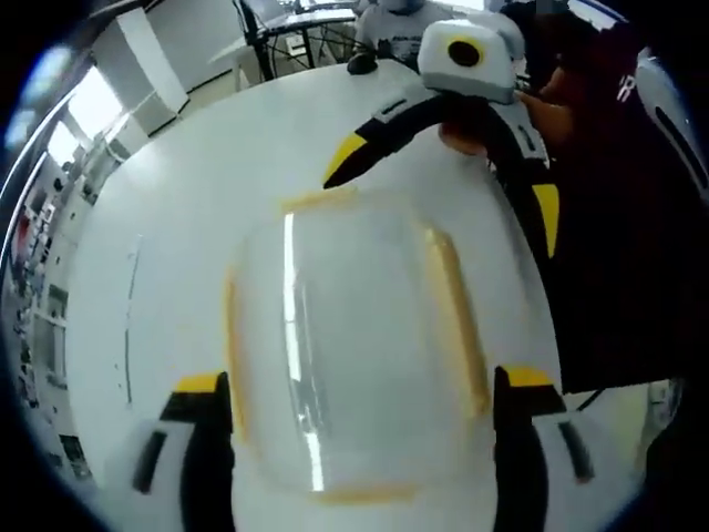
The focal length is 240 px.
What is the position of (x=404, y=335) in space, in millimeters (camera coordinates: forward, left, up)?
(196, -41, -61)

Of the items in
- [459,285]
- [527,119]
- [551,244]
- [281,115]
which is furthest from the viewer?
[281,115]

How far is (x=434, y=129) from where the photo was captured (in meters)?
0.295

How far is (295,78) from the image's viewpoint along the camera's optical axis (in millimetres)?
431

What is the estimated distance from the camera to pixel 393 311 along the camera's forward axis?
0.674 ft

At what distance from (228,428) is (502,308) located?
233 mm

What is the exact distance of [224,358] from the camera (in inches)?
7.90

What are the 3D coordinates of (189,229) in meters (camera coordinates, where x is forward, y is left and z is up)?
(0.270, 0.244, 0.052)

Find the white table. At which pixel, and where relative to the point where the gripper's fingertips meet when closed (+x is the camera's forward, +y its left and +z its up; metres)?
[188,188], offset (0.183, 0.290, 0.182)

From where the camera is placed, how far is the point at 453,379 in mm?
176

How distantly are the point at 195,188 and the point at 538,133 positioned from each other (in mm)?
452

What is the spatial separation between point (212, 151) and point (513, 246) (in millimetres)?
507

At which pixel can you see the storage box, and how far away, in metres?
(349, 344), 0.198 metres

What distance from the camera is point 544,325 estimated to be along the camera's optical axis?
0.180 m

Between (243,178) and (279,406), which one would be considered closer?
(279,406)

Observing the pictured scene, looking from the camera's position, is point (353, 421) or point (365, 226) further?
point (365, 226)

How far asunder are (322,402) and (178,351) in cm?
18.8

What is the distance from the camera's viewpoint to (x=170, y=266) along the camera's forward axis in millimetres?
252

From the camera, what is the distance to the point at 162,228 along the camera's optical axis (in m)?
0.283

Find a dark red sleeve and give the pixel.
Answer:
(609,222)
